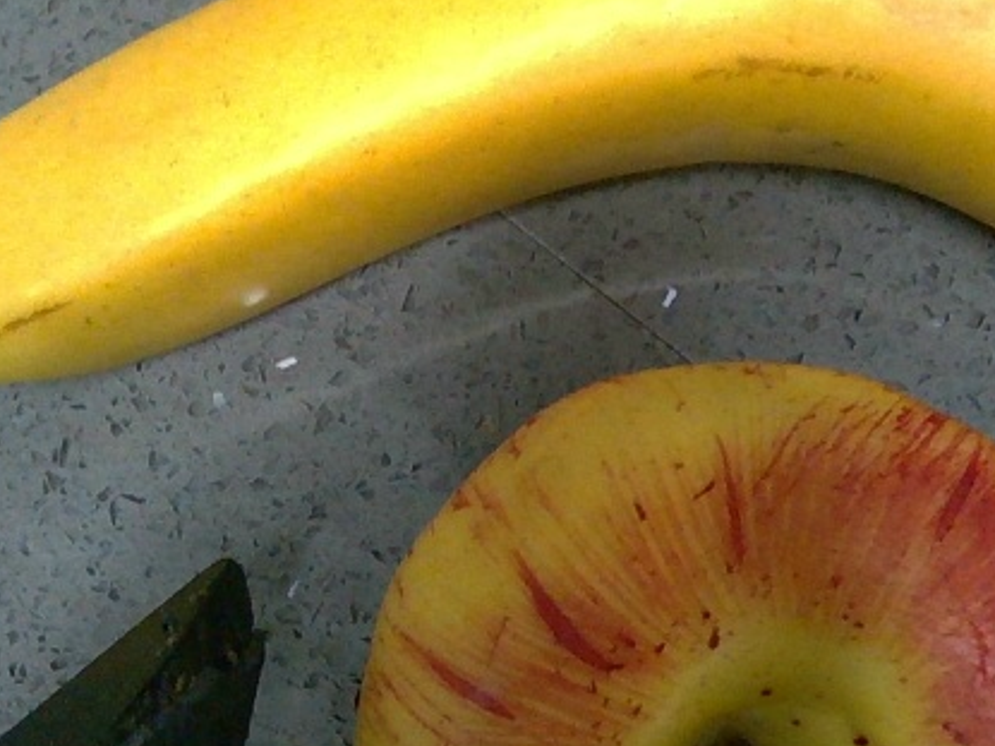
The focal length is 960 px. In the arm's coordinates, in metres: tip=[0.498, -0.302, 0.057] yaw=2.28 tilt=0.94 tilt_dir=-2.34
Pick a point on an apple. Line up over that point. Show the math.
Apple: at (751, 648)
Where the gripper would land: (629, 570)
Gap right in the image ≈ 0.009 m
Gap up in the image ≈ -0.012 m
Image right, in the arm's axes = (cos(yaw), sin(yaw)) = (cos(2.28), sin(2.28)) = (-0.651, 0.759)
Image up, in the arm's axes = (-sin(yaw), cos(yaw)) = (-0.759, -0.651)
Move = gap right · image right + gap up · image up = 0.009 · (-0.651, 0.759) + (-0.012) · (-0.759, -0.651) = (0.003, 0.015) m
Target = tip + move = (0.498, -0.302) + (0.003, 0.015) = (0.501, -0.287) m
Distance to move = √(0.003² + 0.015²) = 0.015 m
Lined up to begin with (within 0.02 m)? 0.015 < 0.02, so yes
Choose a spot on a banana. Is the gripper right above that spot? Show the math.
Banana: at (917, 25)
Where the gripper would land: (629, 570)
Gap right in the image ≈ 0.036 m
Gap up in the image ≈ 0.062 m
Image right, in the arm's axes = (cos(yaw), sin(yaw)) = (cos(2.28), sin(2.28)) = (-0.651, 0.759)
Image up, in the arm's axes = (-sin(yaw), cos(yaw)) = (-0.759, -0.651)
Move = gap right · image right + gap up · image up = 0.036 · (-0.651, 0.759) + 0.062 · (-0.759, -0.651) = (-0.070, -0.013) m
Target = tip + move = (0.498, -0.302) + (-0.070, -0.013) = (0.428, -0.315) m
Distance to move = √((-0.070)² + (-0.013)²) = 0.071 m
Lined up (within 0.02 m)? 0.071 ≥ 0.02, so no
